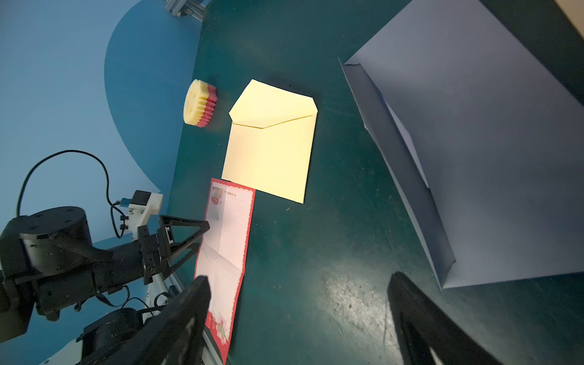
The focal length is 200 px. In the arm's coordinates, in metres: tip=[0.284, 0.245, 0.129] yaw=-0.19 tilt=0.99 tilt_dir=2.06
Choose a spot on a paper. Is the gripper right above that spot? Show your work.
Paper: at (230, 203)
Going straight down, the gripper lands at: (387, 260)
Error right in the picture ≈ -0.271 m
Error up in the picture ≈ 0.065 m
Picture right, in the arm's axes = (cos(yaw), sin(yaw)) = (cos(-0.19), sin(-0.19)) = (0.982, -0.189)
Picture up, in the arm's axes = (-sin(yaw), cos(yaw)) = (0.189, 0.982)
Move = error right · picture right + error up · picture up = -0.271 · (0.982, -0.189) + 0.065 · (0.189, 0.982) = (-0.254, 0.115) m
Goal = tip + move = (0.284, 0.245) + (-0.254, 0.115) = (0.030, 0.360) m
Distance to move = √((-0.254)² + 0.115²) = 0.279 m
Lined up (within 0.02 m)? 0.279 ≥ 0.02, so no
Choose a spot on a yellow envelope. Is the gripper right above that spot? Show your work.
Yellow envelope: at (272, 114)
Going straight down, the gripper lands at: (387, 260)
Error right in the picture ≈ -0.147 m
Error up in the picture ≈ 0.181 m
Picture right, in the arm's axes = (cos(yaw), sin(yaw)) = (cos(-0.19), sin(-0.19)) = (0.982, -0.189)
Picture up, in the arm's axes = (-sin(yaw), cos(yaw)) = (0.189, 0.982)
Move = error right · picture right + error up · picture up = -0.147 · (0.982, -0.189) + 0.181 · (0.189, 0.982) = (-0.110, 0.206) m
Goal = tip + move = (0.284, 0.245) + (-0.110, 0.206) = (0.174, 0.451) m
Distance to move = √((-0.110)² + 0.206²) = 0.234 m
Lined up (within 0.02 m)? 0.234 ≥ 0.02, so no
